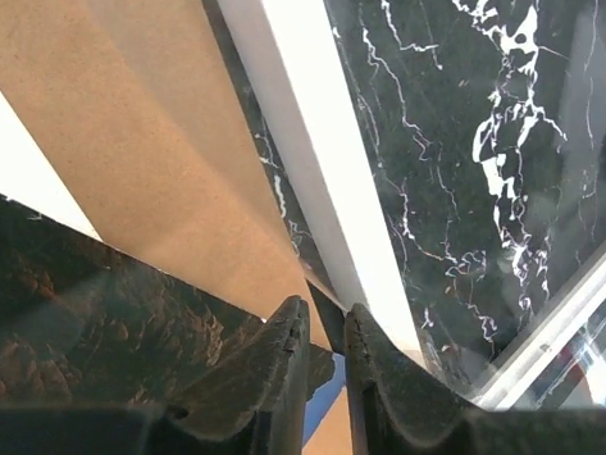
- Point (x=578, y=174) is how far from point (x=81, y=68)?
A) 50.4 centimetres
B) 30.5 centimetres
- B) 30.5 centimetres
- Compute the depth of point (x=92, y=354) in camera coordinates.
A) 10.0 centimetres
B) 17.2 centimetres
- B) 17.2 centimetres
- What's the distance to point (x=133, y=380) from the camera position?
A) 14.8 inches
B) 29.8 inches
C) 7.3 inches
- C) 7.3 inches
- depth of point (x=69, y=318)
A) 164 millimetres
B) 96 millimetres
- A) 164 millimetres
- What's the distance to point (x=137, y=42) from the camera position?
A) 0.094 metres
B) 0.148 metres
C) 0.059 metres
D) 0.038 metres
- B) 0.148 metres
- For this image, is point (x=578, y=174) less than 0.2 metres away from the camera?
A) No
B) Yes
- A) No
